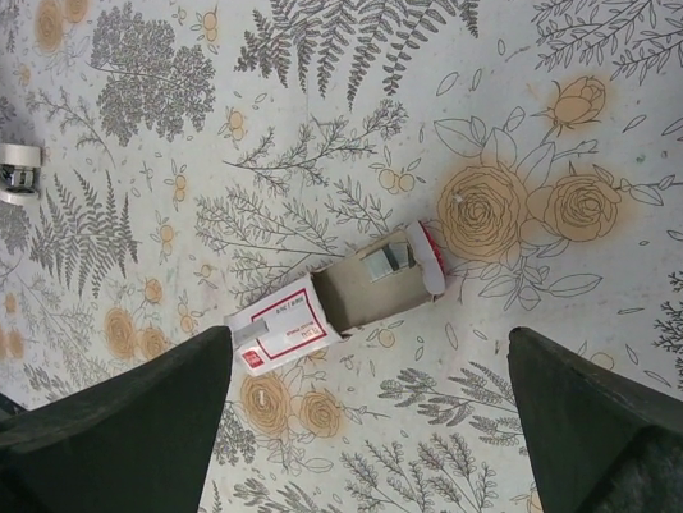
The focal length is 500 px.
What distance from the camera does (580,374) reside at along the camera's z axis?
98 millimetres

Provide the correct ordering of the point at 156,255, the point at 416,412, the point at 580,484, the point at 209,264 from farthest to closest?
the point at 156,255
the point at 209,264
the point at 416,412
the point at 580,484

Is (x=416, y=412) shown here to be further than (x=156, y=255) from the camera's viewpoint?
No

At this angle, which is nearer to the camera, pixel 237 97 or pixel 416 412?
pixel 416 412

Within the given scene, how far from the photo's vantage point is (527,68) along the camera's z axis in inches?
7.72

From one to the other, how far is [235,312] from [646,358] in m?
0.202

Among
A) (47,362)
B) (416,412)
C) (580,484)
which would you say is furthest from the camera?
(47,362)

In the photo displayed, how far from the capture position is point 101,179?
0.373 meters

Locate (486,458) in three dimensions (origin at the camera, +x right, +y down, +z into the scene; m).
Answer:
(0.066, 0.092, 0.220)

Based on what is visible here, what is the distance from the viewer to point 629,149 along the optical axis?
17.7 cm

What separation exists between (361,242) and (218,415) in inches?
5.13

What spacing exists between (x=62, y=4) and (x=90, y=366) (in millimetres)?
273

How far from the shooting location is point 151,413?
0.316ft

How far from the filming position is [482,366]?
217mm

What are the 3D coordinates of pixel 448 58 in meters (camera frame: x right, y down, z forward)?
(0.046, -0.085, 0.215)

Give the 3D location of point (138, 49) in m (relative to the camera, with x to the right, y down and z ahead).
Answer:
(-0.130, -0.134, 0.334)

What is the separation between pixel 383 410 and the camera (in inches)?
9.85

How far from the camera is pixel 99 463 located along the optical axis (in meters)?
0.079

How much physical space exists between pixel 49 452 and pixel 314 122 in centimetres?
21.5

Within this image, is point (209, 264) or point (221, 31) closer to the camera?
point (221, 31)

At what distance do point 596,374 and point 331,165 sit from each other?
180 mm

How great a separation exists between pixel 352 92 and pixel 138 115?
17.0 cm

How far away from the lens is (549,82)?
19.2cm
